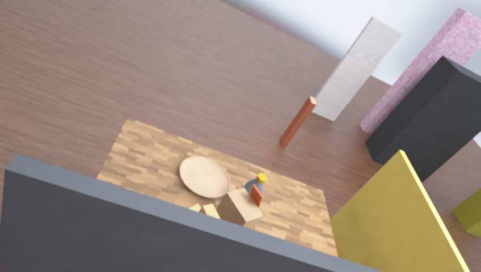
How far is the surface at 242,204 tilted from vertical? 90°
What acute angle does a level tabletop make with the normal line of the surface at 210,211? 90°
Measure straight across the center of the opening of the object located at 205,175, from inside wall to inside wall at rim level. 17.3 cm
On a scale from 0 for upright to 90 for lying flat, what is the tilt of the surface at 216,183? 90°
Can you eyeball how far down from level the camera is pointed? 34°
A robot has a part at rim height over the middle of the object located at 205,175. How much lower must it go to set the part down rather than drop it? 1.8 cm
